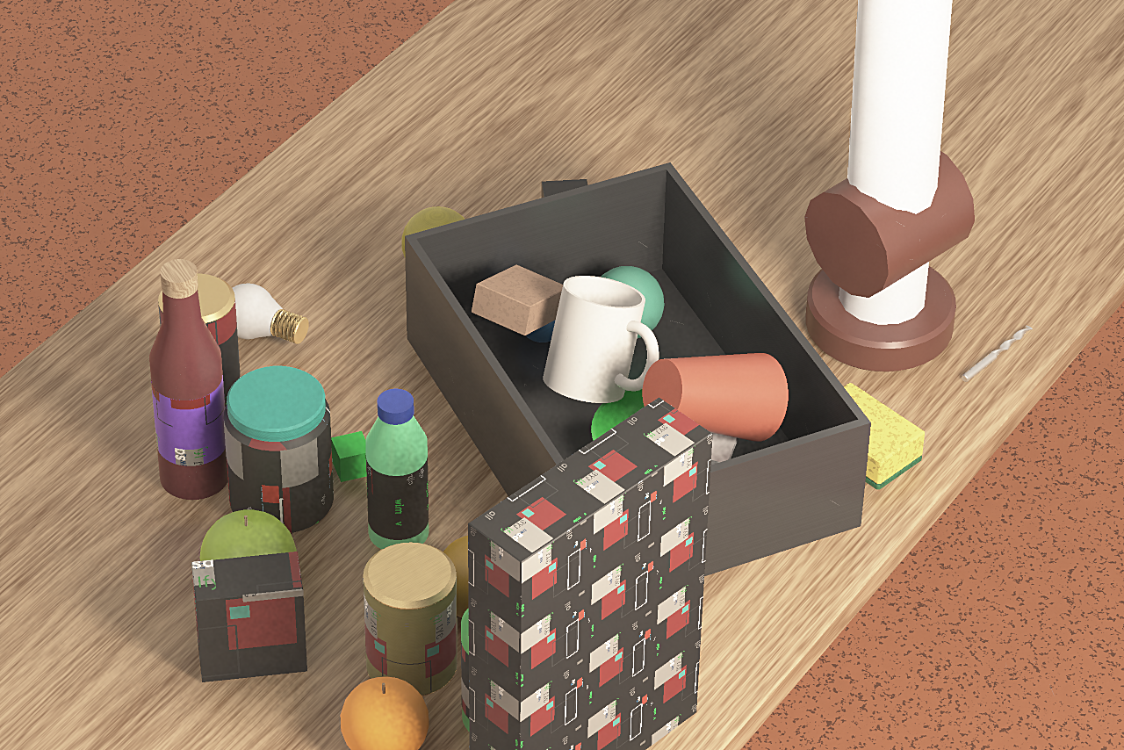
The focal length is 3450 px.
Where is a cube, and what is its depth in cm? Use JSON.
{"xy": [349, 456], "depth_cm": 296.0}
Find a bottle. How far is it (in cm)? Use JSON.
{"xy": [187, 391], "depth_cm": 287.3}
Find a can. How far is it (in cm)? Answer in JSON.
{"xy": [411, 616], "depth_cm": 272.2}
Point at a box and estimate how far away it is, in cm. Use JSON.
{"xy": [249, 616], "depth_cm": 275.6}
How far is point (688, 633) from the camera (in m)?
2.705
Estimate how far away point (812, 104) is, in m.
3.385
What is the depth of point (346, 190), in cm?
327.5
